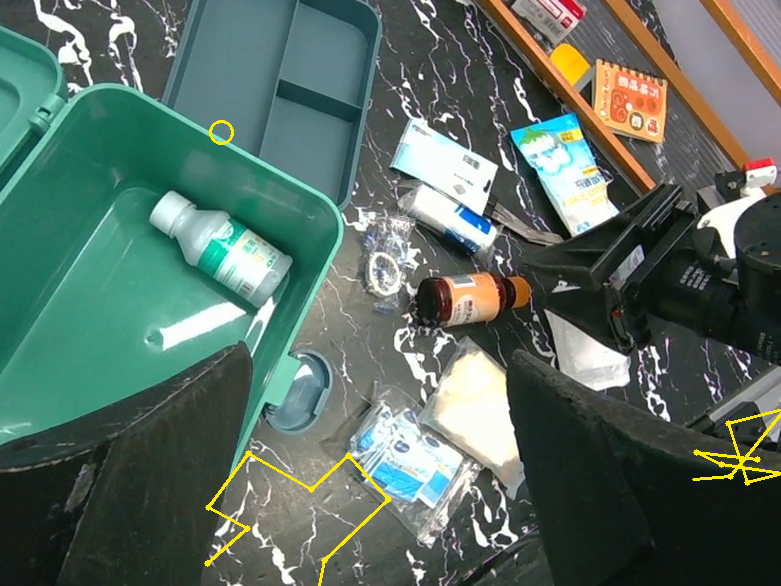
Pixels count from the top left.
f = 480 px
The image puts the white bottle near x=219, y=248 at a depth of 13 inches.
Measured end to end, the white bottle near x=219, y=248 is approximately 4 inches.
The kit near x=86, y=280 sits 13 inches from the camera.
